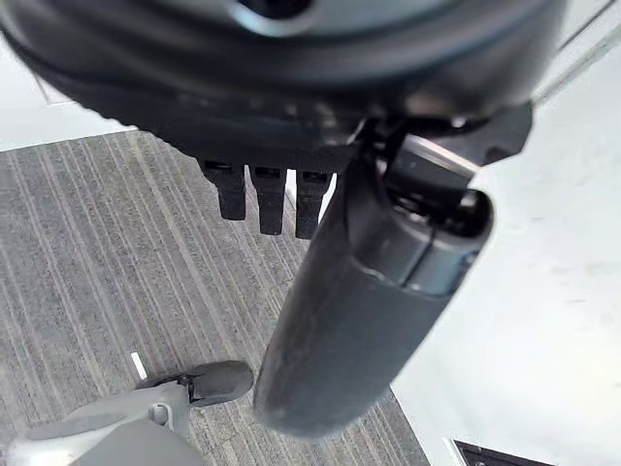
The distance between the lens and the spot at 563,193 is 27.0 cm.
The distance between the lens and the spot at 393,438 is 64.2 cm.
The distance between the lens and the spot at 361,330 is 6.2 cm.
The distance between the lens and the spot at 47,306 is 51.9 cm.
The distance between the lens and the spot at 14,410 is 46.4 cm.
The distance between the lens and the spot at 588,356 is 30.6 cm.
